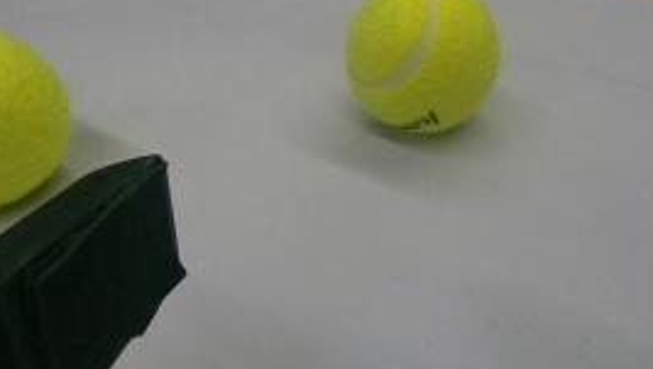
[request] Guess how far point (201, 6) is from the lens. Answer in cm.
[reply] 36.3 cm.
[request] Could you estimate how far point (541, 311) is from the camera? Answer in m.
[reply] Point (541, 311) sits about 0.163 m away.
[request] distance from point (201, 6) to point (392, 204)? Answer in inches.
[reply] About 9.1 in, straight-line.
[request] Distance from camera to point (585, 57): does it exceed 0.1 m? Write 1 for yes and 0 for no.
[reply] 1
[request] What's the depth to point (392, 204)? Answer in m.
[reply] The camera is 0.205 m from point (392, 204).
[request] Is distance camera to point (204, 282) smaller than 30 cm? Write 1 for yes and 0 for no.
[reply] 1
